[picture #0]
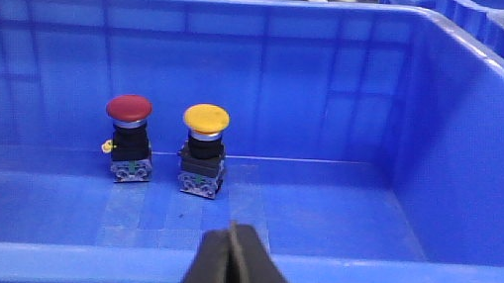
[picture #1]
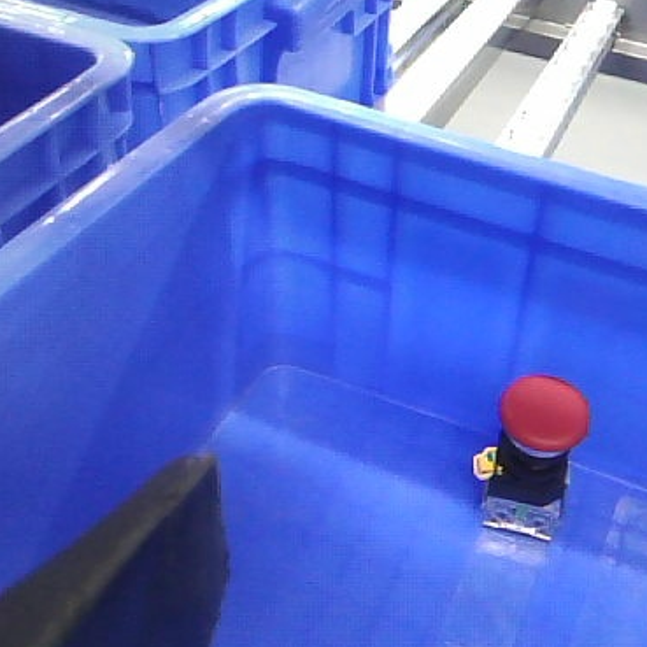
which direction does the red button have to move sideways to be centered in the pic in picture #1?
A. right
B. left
B. left
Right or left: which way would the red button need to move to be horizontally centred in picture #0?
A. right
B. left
A. right
